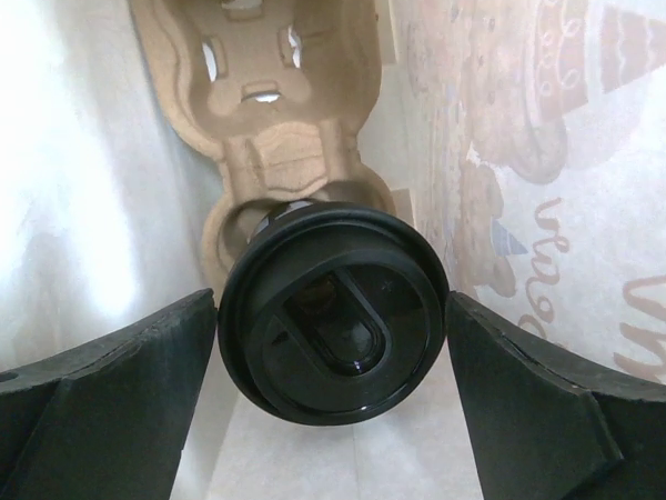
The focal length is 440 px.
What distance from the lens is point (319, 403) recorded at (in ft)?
0.496

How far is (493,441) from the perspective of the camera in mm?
100

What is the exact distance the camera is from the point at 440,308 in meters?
0.149

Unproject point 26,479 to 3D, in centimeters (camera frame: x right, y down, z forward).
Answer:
(-4.6, 3.4, 6.6)

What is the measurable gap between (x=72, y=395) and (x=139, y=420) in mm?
27

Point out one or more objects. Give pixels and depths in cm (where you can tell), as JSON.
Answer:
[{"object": "takeout coffee", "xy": [335, 356], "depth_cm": 15.0}, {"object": "brown cardboard cup carrier", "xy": [259, 83]}]

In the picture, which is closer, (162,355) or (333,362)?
(162,355)

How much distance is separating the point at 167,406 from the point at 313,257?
0.056 metres

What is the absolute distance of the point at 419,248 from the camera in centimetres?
15.1

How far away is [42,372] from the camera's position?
80mm

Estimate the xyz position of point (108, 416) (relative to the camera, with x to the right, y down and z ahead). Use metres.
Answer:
(-0.043, 0.032, 0.084)

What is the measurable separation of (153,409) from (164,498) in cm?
2.6

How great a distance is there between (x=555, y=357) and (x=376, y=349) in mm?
70

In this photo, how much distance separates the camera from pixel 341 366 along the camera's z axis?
0.492 ft

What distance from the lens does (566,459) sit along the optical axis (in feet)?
0.219

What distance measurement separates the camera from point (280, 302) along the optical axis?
0.132 meters

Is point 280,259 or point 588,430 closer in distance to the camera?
point 588,430

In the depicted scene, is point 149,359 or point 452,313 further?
point 452,313
